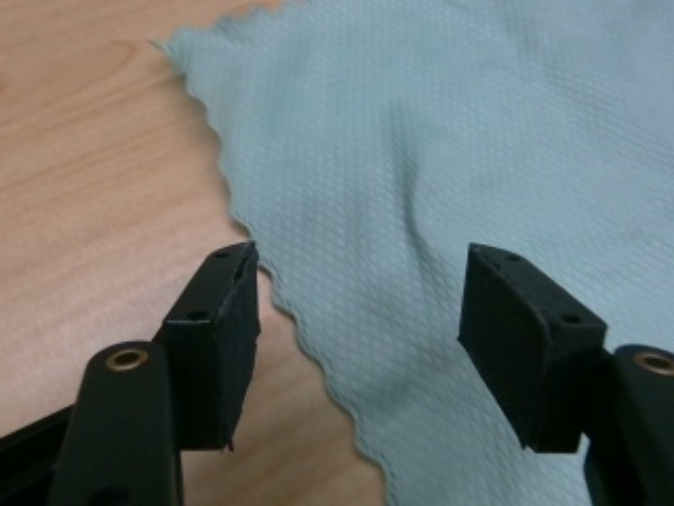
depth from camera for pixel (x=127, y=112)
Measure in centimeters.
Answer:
The camera is 14 centimeters from pixel (x=127, y=112).
